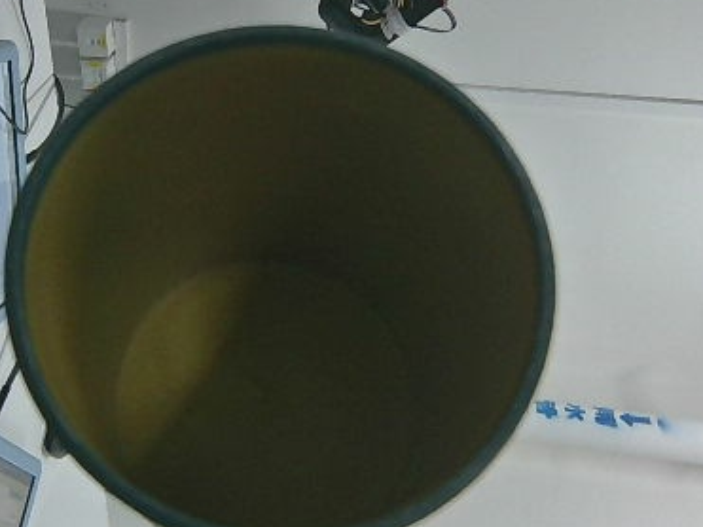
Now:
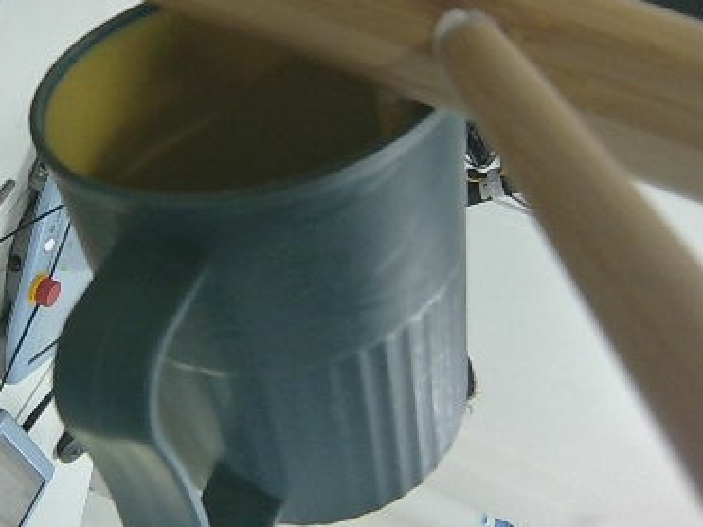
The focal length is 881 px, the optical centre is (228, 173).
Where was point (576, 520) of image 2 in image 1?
[616, 378]
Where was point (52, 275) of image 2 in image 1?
out of view
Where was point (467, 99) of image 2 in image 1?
moved
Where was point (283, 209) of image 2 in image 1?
moved
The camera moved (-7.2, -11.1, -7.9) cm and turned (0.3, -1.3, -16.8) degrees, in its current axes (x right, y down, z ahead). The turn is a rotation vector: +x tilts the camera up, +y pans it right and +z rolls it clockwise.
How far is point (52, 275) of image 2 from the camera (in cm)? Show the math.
Match in image 1: out of view, so can't triangulate
Depth ≈ 90.5 cm
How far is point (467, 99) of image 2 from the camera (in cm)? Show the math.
Match in image 1: it moved, so can't triangulate
Depth ≈ 11.4 cm
